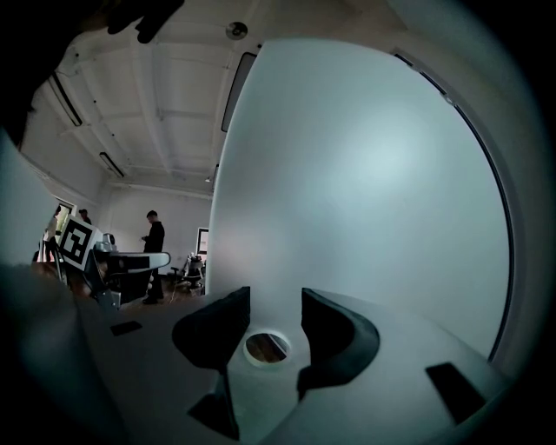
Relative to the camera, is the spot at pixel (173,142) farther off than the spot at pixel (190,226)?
No
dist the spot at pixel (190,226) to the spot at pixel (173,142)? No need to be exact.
2.7 m
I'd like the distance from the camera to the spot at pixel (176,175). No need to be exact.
3.7 m
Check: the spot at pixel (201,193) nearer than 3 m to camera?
No
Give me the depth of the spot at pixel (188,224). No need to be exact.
4.0 m
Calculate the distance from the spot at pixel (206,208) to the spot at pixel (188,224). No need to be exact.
0.9 m
